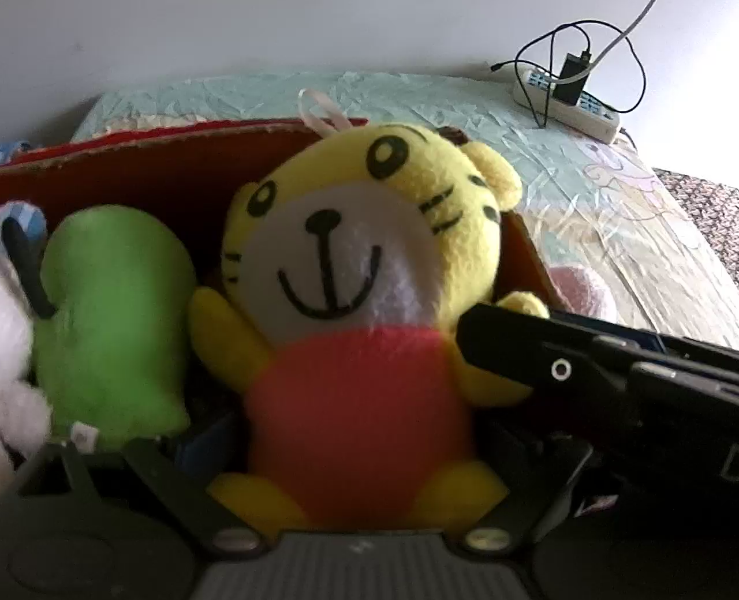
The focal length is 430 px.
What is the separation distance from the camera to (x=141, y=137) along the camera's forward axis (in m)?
0.174

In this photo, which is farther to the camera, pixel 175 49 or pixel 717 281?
pixel 175 49

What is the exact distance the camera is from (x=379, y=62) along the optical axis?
0.539m

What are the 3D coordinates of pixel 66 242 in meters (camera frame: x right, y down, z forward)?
(-0.120, -0.024, 0.139)

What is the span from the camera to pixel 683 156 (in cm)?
78.3

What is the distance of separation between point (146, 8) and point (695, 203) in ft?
3.524

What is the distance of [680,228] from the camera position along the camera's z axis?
42.8 centimetres

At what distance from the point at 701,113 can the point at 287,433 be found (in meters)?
1.056

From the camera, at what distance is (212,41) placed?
0.459m

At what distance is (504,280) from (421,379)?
0.066 m

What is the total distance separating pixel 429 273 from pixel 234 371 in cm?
7.6

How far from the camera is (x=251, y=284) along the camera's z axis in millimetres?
152

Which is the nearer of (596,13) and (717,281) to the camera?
(717,281)

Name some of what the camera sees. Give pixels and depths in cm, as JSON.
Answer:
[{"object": "fuzzy yellow tiger plush", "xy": [351, 284], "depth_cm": 13.8}, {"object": "red cardboard box", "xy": [132, 169], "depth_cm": 18.0}, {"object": "rounded green plush", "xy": [115, 319], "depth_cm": 13.1}]

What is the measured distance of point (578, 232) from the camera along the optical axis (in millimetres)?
378

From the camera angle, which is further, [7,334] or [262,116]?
[262,116]

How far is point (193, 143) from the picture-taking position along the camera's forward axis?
18.2 centimetres

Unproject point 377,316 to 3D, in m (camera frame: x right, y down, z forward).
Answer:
(0.003, 0.005, 0.136)
